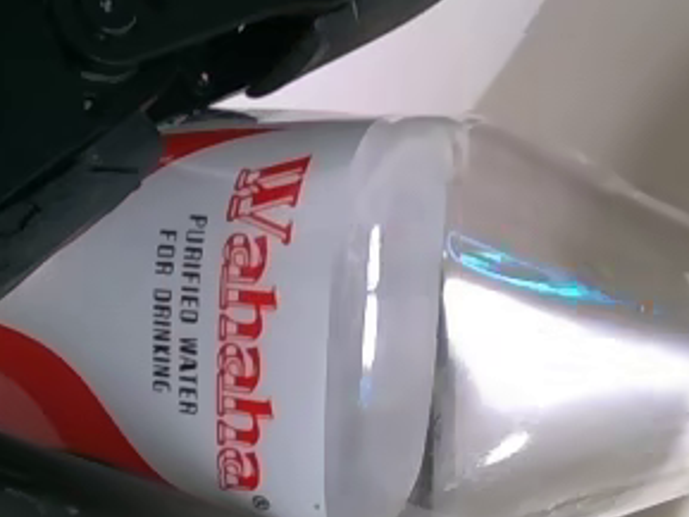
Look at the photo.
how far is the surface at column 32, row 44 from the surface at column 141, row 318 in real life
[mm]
29 millimetres
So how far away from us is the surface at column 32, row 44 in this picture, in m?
0.079 metres
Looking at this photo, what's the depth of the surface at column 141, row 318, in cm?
9.4 centimetres
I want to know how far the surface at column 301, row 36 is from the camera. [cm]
9.6 centimetres
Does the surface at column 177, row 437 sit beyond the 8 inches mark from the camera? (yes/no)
no
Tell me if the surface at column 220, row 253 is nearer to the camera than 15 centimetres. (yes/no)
yes
